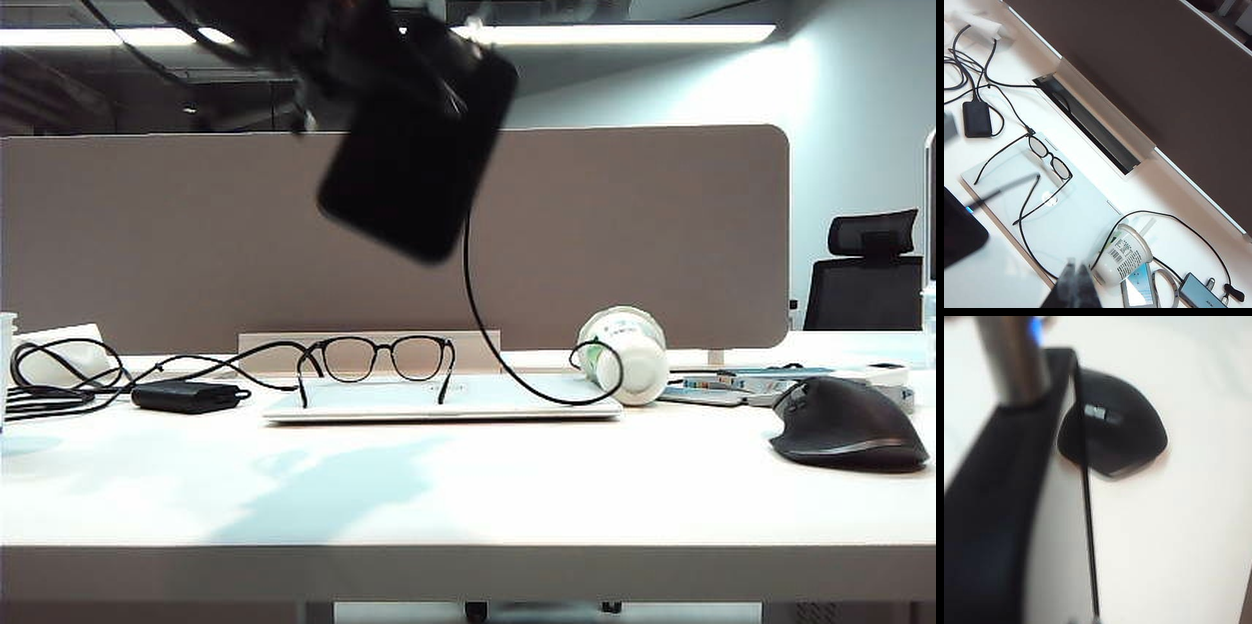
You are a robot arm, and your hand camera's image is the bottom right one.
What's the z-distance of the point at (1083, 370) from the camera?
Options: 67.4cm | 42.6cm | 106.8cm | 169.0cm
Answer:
42.6cm
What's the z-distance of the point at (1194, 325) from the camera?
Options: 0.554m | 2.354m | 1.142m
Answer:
0.554m
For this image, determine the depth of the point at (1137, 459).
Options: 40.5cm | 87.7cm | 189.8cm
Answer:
40.5cm
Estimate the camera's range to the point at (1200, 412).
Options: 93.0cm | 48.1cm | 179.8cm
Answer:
48.1cm
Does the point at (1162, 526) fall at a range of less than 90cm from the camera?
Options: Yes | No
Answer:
Yes
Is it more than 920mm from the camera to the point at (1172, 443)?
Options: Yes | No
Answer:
No
